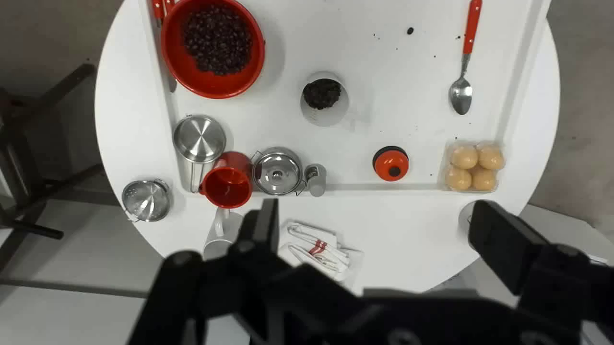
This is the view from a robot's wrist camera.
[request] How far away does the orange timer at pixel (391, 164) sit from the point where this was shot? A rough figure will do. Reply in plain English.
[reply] I'd estimate 68 cm.
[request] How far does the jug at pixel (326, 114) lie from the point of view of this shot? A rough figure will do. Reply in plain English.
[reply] About 67 cm from the camera.
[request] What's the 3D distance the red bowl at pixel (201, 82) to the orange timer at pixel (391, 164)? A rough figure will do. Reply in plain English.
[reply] Close to 38 cm.
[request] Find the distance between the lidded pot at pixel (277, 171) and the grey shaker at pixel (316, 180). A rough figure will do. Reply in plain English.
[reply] About 8 cm.
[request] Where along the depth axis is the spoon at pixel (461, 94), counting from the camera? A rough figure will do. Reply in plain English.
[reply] Estimated at 64 cm.
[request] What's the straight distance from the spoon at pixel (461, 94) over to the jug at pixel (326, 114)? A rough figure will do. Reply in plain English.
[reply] I'd say 25 cm.
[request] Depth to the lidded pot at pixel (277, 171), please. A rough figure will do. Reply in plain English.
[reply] 69 cm.
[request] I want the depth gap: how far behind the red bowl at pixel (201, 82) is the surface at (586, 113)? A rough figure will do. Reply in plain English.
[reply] 94 cm, approximately.
